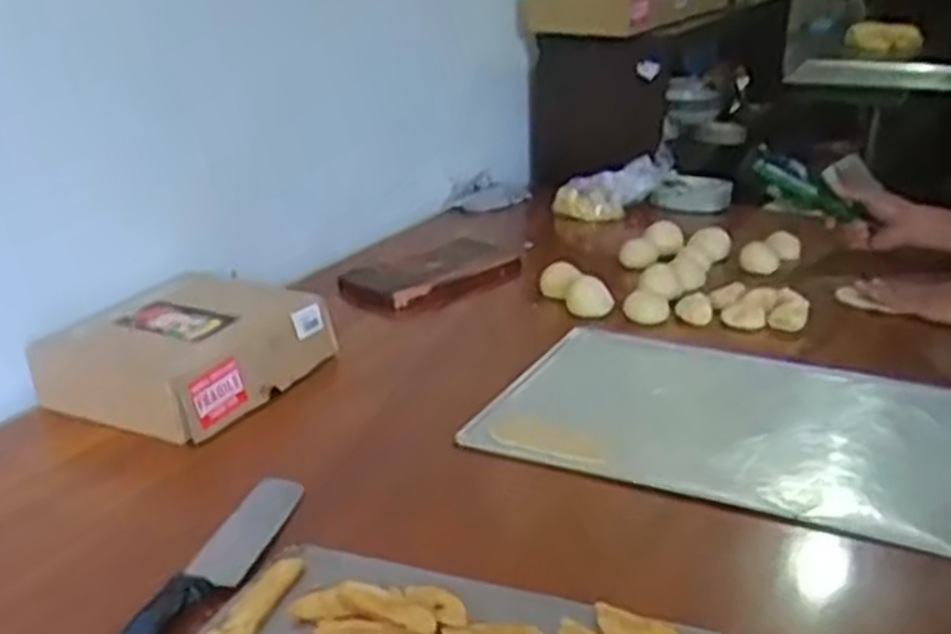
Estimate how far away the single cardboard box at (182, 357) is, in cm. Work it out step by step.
Opposite edges: (57, 413), (319, 296)
Physical size ≈ 31.8 cm
Apparent size = √((319 − 57)² + (413 − 296)²) = 287 px
Focal length ≈ 970 px
Distance from the camera = focal length × physical size / apparent size = 970 × 31.8 / 287 = 107.5 cm
